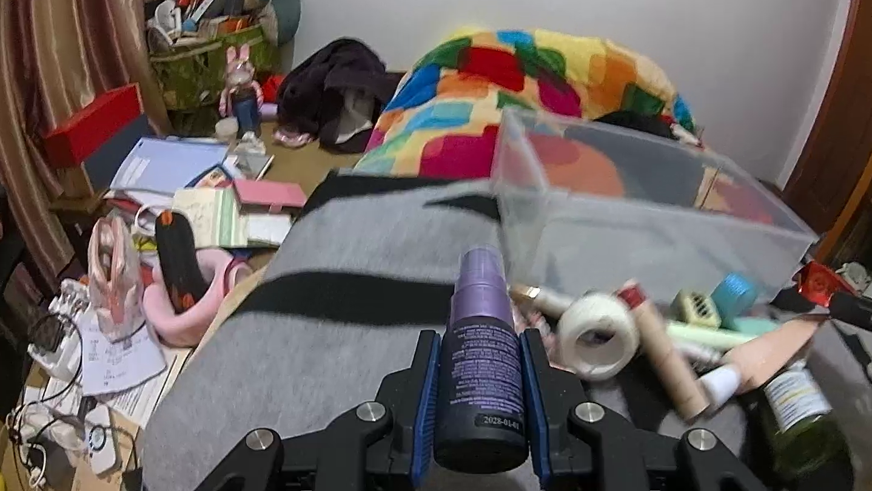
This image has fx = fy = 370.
Q: In 'the purple spray bottle seen at 480,372 is ___ the camera than the tan tube', which phrase, closer to or farther from, would make the sentence wrong?
A: farther from
Q: From the camera's viewpoint, should the tan tube be moved right or left to close the sideways gap to the purple spray bottle seen at 480,372?
A: left
Q: If a scanner read the photo column by column starting from the left, which would it reach first: the purple spray bottle seen at 480,372 or the tan tube?
A: the purple spray bottle
